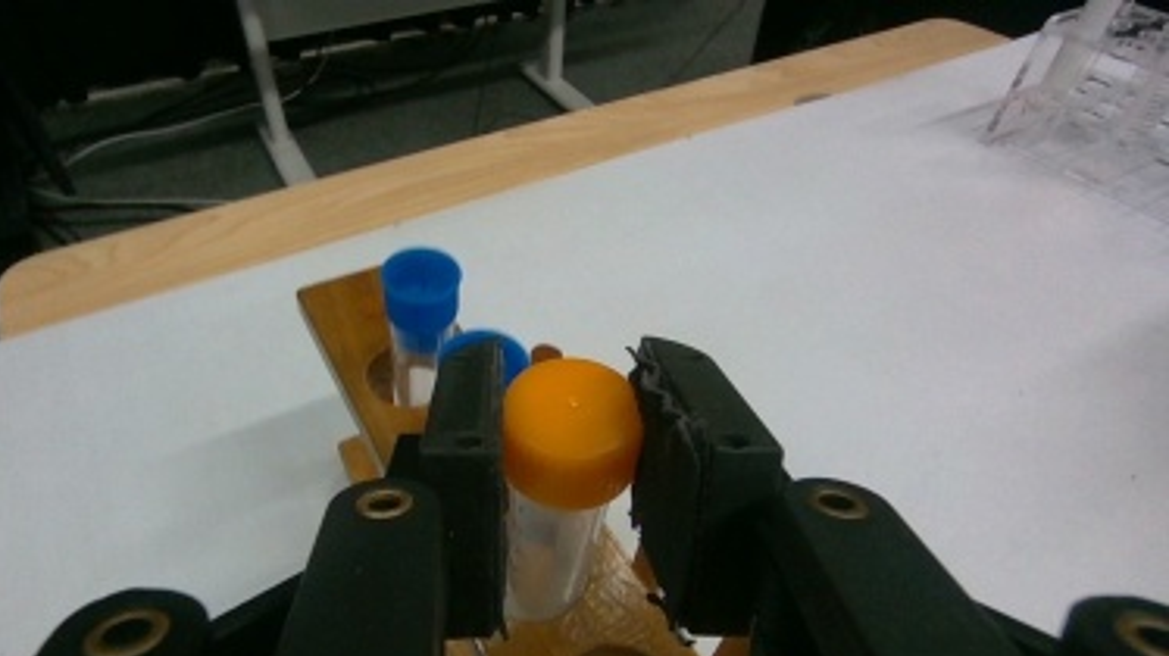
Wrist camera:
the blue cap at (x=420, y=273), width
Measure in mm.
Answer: 15
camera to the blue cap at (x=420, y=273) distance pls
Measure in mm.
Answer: 142
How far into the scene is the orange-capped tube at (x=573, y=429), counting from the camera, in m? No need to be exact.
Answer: 0.09
